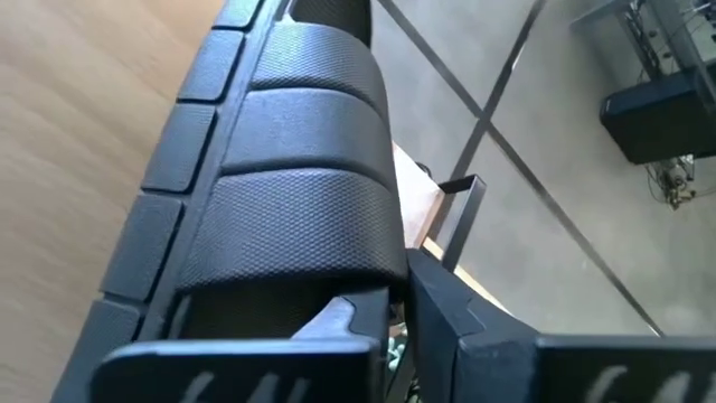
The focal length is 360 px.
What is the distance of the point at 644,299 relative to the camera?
9.436 ft

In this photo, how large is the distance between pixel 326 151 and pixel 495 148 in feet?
7.14

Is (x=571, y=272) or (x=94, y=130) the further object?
(x=571, y=272)

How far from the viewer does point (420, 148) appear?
1765 millimetres

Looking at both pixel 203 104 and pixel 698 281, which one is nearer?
pixel 203 104

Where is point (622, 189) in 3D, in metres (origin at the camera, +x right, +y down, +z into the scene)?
(2.113, -0.108, 2.922)

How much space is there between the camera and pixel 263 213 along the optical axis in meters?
0.09

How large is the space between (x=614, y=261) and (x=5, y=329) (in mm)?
3251

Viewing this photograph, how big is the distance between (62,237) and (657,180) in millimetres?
4126

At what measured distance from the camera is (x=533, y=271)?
6.984 ft

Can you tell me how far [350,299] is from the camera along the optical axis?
73 mm

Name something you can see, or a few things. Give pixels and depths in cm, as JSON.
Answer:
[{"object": "slide", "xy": [286, 179], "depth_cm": 9.5}]

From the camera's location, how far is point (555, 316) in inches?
86.34

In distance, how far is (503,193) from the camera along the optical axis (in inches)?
82.28

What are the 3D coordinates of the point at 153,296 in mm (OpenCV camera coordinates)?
(-54, 24, 93)

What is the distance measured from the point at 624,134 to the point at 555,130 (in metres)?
0.95

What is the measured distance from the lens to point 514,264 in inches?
80.30

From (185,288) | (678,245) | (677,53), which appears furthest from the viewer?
(678,245)
